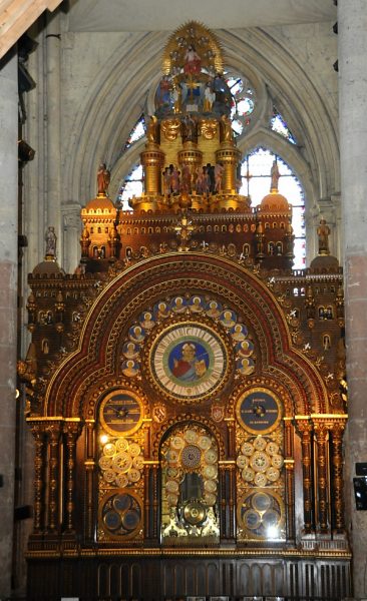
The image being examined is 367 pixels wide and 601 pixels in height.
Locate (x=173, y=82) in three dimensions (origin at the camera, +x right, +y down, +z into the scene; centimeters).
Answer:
(-22, -493, 2783)

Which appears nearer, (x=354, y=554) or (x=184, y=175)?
(x=354, y=554)

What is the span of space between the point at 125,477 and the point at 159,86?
383 inches

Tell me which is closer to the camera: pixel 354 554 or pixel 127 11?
pixel 354 554

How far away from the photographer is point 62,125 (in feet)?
99.9

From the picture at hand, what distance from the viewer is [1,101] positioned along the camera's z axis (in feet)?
69.2

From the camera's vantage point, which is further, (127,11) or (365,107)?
(127,11)

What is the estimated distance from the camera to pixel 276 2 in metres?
28.7

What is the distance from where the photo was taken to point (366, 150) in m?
21.5

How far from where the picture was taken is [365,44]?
21812 mm

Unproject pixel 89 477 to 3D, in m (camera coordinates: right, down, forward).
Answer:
(-1.74, 3.29, 22.84)

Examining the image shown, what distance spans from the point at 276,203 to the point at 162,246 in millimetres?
2912

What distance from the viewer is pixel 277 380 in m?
22.9

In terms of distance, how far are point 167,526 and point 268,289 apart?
476 centimetres

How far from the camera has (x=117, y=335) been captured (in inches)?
920

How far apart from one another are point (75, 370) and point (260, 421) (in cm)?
358

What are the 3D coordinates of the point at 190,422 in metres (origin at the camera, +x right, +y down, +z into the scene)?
(0.12, 2.29, 23.12)

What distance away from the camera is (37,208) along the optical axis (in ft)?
92.1

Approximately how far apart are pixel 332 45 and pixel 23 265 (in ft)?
32.3

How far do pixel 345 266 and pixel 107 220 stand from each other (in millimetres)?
5593

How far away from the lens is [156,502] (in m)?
22.7
